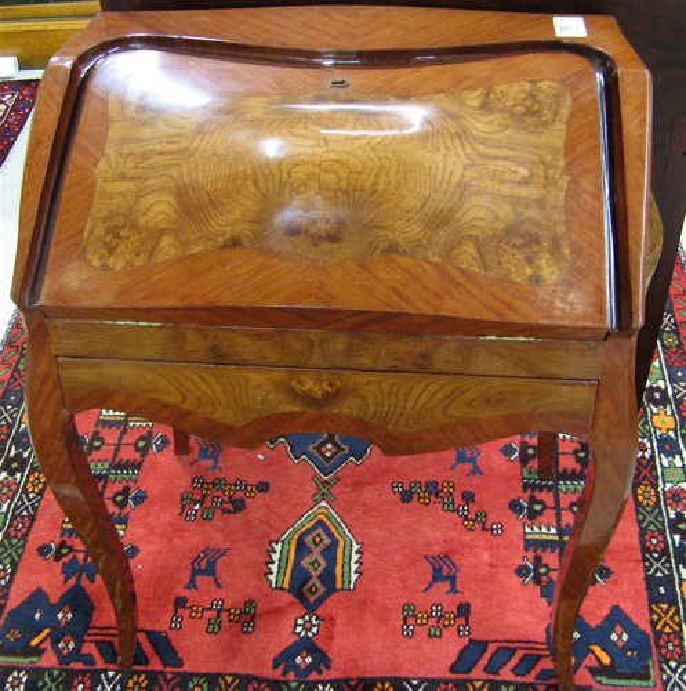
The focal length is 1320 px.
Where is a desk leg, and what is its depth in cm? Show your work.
Position in the image: (76, 478)
Opposite edges: (24, 315), (131, 661)
Size in pixels = sqrt((131 - 24)^2 + (661 - 315)^2) = 362 px
Physical size: about 44.5 cm
Distance from the camera = focal length * physical size / size in pixels = 1320 * 44.5 / 362 = 162.3 cm
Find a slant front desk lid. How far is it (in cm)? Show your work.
Position in the image: (337, 173)
Opposite edges: (55, 169), (619, 177)
Size in pixels = sqrt((619 - 55)^2 + (177 - 169)^2) = 564 px
Physical size: about 65.4 cm
Distance from the camera = focal length * physical size / size in pixels = 1320 * 65.4 / 564 = 153.1 cm
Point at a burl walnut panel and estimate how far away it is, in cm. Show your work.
Position in the image: (341, 180)
Opposite edges: (97, 184), (565, 176)
Size in pixels = sqrt((565 - 97)^2 + (184 - 176)^2) = 468 px
Physical size: about 54.3 cm
Distance from the camera = focal length * physical size / size in pixels = 1320 * 54.3 / 468 = 153.2 cm
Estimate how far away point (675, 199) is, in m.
1.864
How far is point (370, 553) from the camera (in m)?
2.023
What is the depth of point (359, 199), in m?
1.513
